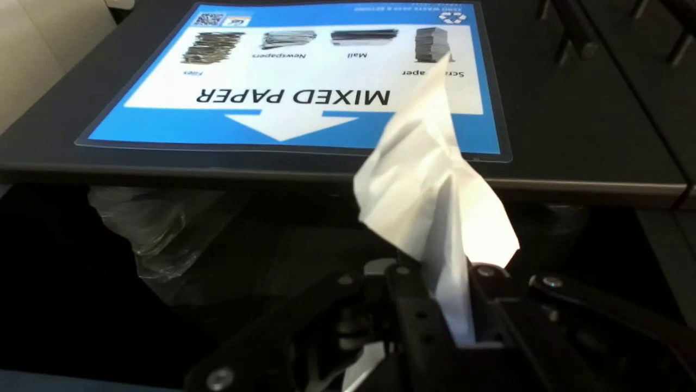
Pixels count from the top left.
Measured from the camera, the blue sign near (304, 77) is 32 cm away.
Point (69, 138) and the blue sign near (304, 77) are 18 cm apart.
Taking depth into account, point (208, 86) and point (375, 288) are 26 cm apart.
Between point (375, 288) and point (69, 138), the one that lies farther from the camera is point (69, 138).
In this photo, of point (435, 366) and point (440, 145), the more distant one is point (440, 145).
